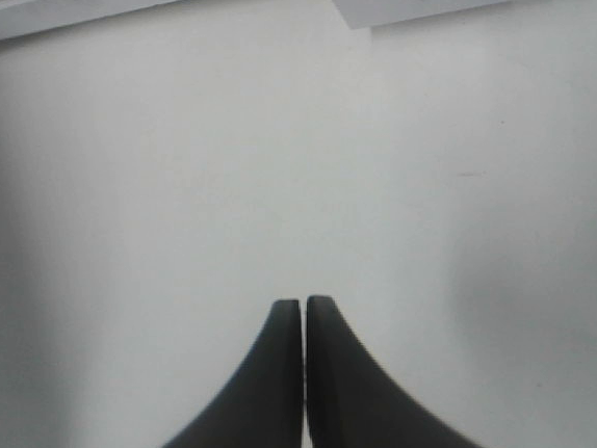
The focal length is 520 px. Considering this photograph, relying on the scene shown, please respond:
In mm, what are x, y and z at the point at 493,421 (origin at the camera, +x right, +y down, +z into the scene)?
(76, 77, 210)

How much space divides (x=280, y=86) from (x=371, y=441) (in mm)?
218

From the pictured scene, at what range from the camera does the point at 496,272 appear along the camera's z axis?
21.5cm

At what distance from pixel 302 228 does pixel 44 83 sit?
0.20 m

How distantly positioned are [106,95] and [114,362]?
0.15 meters

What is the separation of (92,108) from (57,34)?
6.0 centimetres

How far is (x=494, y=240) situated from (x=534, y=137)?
0.05 metres

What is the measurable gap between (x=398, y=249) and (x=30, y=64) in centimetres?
26.1

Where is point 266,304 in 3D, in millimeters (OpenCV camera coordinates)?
(-15, 38, 249)

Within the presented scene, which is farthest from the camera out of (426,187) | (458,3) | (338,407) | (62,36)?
(62,36)

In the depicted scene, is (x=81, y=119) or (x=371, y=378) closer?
(x=371, y=378)

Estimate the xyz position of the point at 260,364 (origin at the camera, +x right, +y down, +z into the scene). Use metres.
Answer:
(-0.006, 0.024, 0.089)

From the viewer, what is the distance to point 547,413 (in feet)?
0.67

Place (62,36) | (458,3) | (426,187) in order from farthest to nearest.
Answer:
(62,36) → (426,187) → (458,3)

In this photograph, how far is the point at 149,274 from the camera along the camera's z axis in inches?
10.84

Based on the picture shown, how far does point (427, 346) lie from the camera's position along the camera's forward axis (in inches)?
8.72

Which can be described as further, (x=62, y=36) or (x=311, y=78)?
(x=62, y=36)

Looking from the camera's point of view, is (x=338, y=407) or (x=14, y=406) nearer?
(x=338, y=407)

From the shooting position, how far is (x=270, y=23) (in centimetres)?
26.7

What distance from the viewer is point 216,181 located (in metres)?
0.27

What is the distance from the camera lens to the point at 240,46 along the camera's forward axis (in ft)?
0.89

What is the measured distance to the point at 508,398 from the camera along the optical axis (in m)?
0.21

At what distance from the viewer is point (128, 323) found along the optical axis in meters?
0.28
